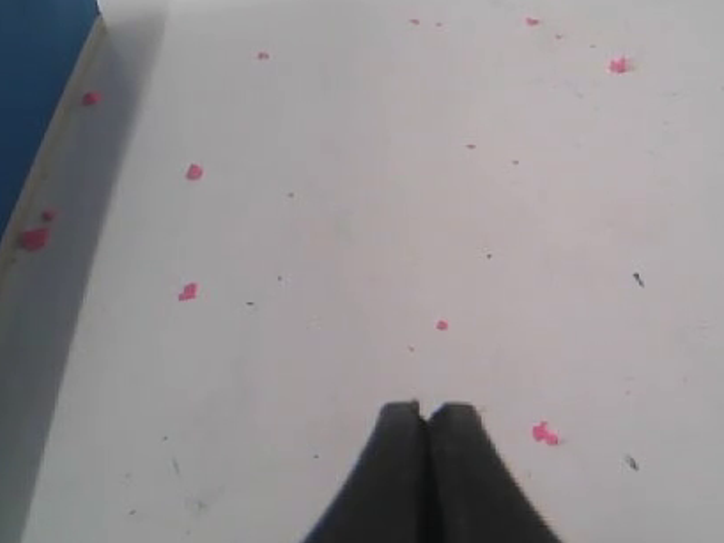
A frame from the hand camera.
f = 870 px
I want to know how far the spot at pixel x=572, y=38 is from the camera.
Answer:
43.2 cm
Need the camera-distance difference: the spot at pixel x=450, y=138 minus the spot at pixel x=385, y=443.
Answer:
28.4 cm
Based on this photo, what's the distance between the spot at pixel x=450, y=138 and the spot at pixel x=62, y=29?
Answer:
20.3 cm
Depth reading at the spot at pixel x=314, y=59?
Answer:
45.0 cm
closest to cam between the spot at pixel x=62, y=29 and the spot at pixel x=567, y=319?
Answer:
the spot at pixel x=567, y=319
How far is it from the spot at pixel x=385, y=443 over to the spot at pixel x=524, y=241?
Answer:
24.3 cm
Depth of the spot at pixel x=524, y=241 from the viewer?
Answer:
33.6 cm
